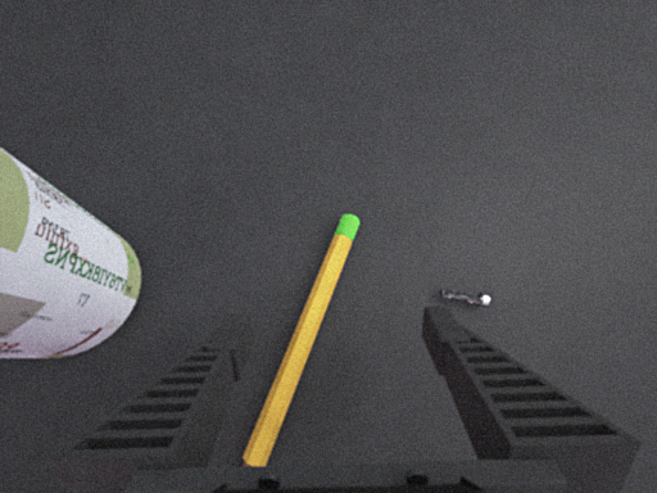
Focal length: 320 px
how far apart the pencil at (x=299, y=345) and the bolt at (x=466, y=297)
Reply in plain English.
I'd say 10 cm.
Range to the pencil at (x=299, y=345)? Reply in plain English.
I'd say 16 cm.
ok so the surface at (x=352, y=176) and the surface at (x=243, y=299), which one is further away from the camera in this shot
Reply in plain English.
Probably the surface at (x=352, y=176).
